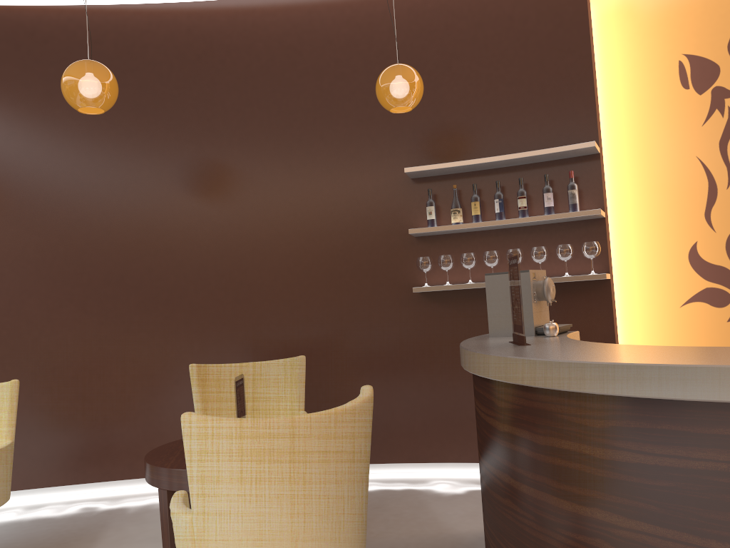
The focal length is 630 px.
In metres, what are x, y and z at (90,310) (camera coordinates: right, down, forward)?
(-2.11, 0.28, 4.86)

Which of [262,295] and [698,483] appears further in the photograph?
[262,295]

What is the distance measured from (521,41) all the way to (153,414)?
3911mm

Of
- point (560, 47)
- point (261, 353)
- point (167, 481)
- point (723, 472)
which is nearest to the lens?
point (723, 472)

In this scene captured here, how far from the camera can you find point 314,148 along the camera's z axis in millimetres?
4940

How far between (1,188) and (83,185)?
590 millimetres

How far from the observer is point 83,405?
4.81 metres

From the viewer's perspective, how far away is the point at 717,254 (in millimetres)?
4607

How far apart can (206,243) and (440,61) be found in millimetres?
2276

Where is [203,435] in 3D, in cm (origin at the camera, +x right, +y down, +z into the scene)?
(-51, 51, 199)

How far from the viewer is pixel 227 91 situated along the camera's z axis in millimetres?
4997

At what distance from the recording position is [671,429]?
1839 millimetres

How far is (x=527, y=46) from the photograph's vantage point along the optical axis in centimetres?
456

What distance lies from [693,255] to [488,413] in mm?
2916

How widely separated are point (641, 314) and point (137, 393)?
395 cm

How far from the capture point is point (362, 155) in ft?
16.0

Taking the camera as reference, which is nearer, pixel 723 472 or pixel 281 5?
pixel 723 472

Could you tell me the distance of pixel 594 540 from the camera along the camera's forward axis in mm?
2043

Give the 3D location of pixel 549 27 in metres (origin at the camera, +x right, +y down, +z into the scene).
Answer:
(1.32, -1.75, 4.50)

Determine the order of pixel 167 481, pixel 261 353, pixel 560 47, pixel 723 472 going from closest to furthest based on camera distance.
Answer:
pixel 723 472 < pixel 167 481 < pixel 560 47 < pixel 261 353

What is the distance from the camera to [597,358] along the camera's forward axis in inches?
80.7

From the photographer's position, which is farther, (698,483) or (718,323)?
(718,323)

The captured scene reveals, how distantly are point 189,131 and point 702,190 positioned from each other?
12.8 ft
